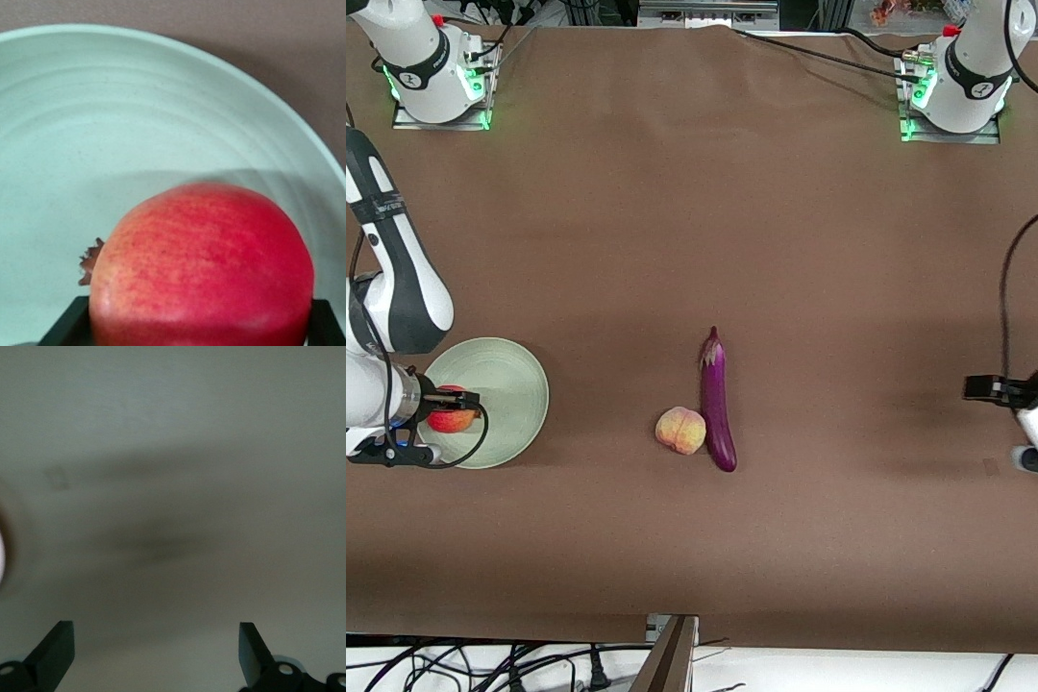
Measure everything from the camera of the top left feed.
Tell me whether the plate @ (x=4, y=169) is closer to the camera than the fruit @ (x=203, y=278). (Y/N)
N.
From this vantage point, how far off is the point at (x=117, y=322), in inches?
5.1 in.
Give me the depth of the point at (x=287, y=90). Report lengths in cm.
16.4 cm.
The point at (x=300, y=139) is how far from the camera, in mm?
155 mm.
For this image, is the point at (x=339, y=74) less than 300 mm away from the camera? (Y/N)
Y.
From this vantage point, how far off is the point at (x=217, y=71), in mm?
150 mm.
